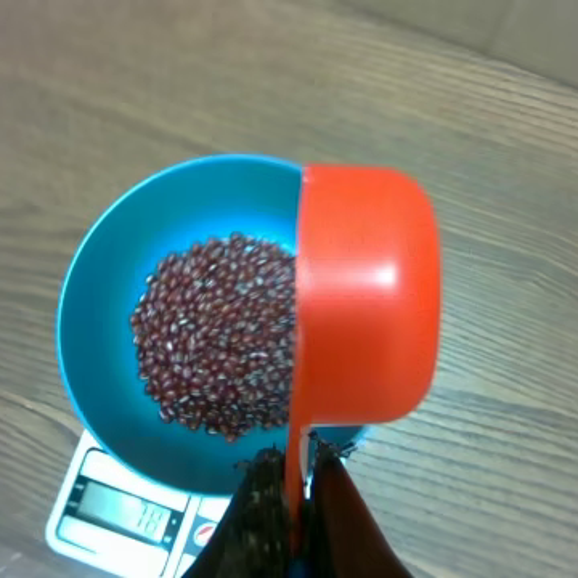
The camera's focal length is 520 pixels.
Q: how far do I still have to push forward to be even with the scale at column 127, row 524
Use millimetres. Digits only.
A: 144
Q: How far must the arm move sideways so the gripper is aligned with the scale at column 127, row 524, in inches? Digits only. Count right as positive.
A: -4.2
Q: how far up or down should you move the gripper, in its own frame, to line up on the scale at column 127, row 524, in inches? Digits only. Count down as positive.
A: 7.0
